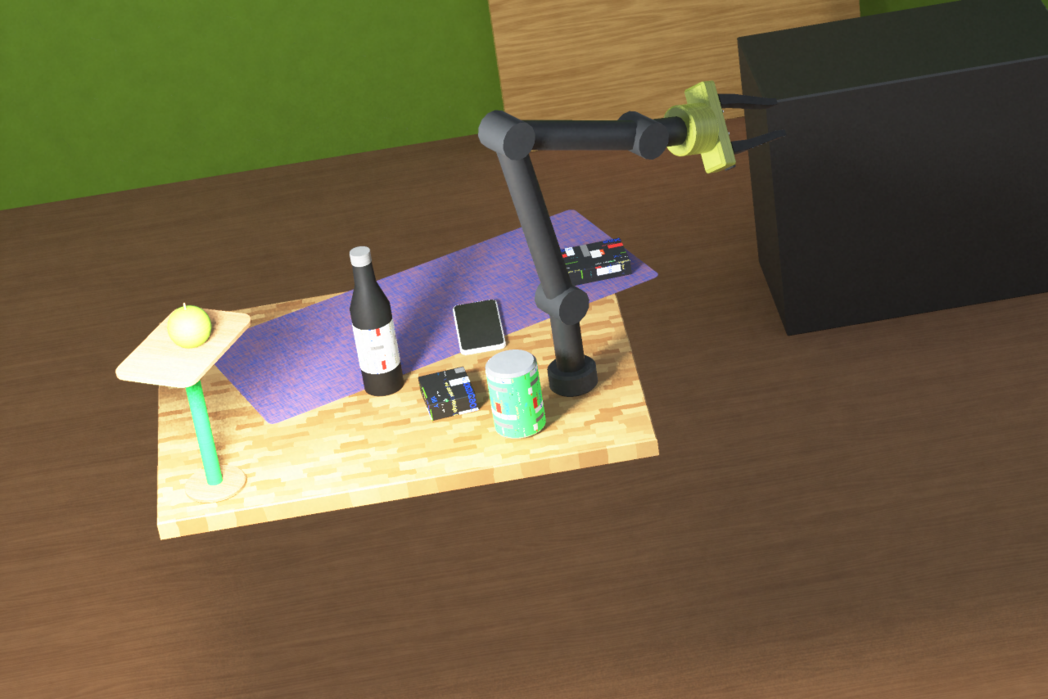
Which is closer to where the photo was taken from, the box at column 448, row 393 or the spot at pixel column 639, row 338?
It's the box at column 448, row 393.
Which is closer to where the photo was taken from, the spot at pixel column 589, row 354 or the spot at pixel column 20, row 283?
It's the spot at pixel column 589, row 354.
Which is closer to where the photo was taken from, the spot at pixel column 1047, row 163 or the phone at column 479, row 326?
It's the phone at column 479, row 326.
